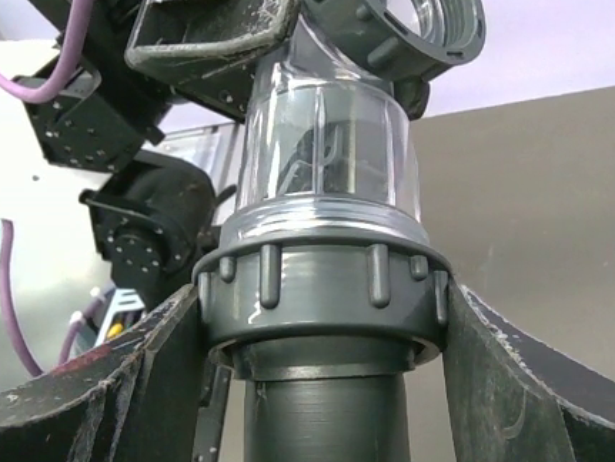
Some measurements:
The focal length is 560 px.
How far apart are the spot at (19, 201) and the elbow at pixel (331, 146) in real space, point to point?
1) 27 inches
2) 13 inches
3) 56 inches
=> 2
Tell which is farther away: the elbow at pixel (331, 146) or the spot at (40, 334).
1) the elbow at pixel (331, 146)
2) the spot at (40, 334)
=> 2
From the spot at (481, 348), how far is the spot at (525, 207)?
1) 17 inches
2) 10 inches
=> 1
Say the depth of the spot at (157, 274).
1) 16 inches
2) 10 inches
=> 1
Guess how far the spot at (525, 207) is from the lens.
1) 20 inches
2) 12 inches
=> 1
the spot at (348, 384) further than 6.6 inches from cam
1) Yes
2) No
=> 2
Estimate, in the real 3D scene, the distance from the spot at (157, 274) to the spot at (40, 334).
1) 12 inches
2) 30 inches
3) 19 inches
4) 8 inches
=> 4
